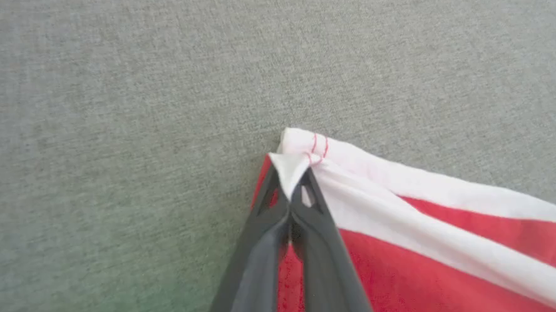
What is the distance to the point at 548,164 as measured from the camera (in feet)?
0.527

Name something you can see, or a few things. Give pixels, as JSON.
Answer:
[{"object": "garment", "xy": [443, 282]}]

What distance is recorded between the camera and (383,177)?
132 millimetres

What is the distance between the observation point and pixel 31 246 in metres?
0.096

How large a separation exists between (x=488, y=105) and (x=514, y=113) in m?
0.019

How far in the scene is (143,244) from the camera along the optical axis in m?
0.106

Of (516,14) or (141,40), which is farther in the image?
(516,14)

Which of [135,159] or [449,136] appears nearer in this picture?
[135,159]

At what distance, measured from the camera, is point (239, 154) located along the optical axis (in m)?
0.124

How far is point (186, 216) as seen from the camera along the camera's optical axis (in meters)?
0.113

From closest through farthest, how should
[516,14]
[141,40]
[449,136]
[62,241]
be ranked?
[62,241], [141,40], [449,136], [516,14]

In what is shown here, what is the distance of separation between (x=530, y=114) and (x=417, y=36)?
78 mm

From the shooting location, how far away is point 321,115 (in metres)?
0.137

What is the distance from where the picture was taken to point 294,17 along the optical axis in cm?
15.0

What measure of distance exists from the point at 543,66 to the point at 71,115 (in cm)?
25.4

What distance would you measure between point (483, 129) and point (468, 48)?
5.1 cm

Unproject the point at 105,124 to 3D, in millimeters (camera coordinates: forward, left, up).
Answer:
(113, 64, 12)

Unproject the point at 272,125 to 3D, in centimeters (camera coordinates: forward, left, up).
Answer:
(13.0, 0.2, 1.3)
